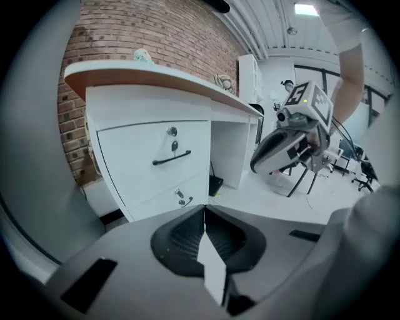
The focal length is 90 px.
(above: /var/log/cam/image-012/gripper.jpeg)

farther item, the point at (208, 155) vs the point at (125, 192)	The point at (208, 155).
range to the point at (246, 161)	1.068 m.
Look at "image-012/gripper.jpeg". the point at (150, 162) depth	0.198 m.
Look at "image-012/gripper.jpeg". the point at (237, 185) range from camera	0.895 m.
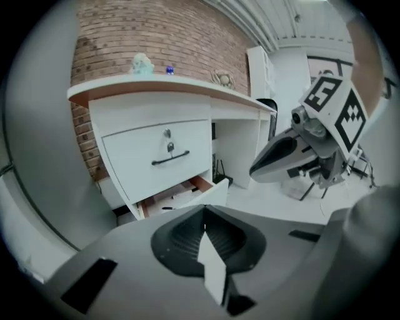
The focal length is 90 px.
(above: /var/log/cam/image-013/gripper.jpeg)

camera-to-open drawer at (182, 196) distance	0.457 m.
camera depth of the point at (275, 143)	0.149 m.
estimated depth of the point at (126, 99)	0.144 m.
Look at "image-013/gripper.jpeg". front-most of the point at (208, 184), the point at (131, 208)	The point at (131, 208).
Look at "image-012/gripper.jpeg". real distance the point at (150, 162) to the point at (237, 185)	0.876 m.
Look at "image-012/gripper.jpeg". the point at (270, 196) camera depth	0.810 m.
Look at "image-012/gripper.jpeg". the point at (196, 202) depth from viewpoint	0.387 m.
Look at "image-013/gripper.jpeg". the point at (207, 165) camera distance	0.369 m.
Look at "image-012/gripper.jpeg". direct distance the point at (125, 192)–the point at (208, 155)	0.286 m.
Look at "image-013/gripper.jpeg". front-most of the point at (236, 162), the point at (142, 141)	The point at (142, 141).
